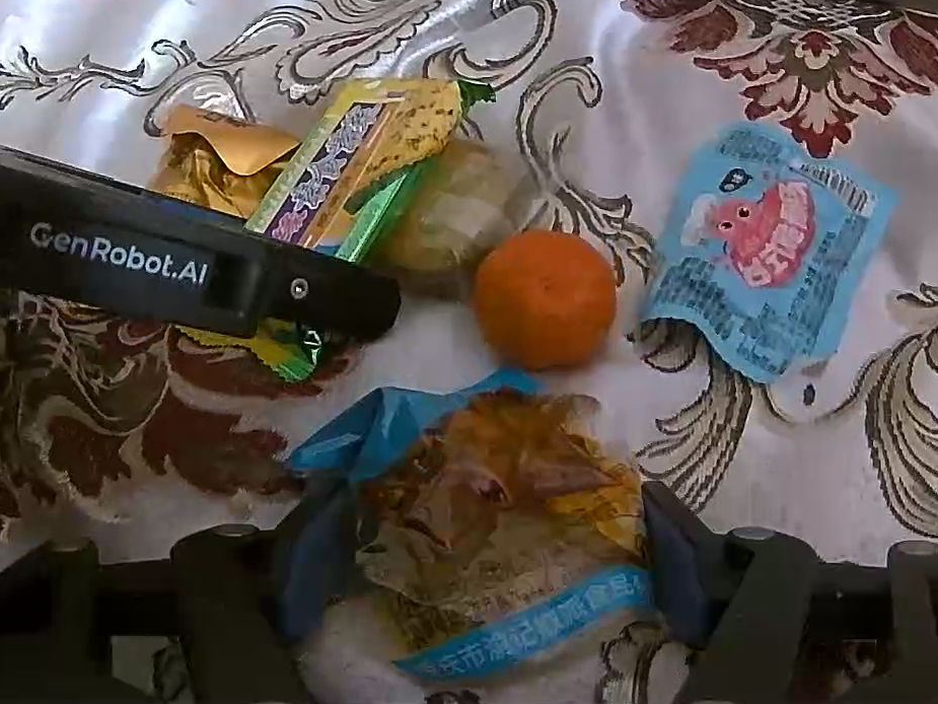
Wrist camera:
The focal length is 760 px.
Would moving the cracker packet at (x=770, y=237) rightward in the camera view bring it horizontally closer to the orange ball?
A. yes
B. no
B
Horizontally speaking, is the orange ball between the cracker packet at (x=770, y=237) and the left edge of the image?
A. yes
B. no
A
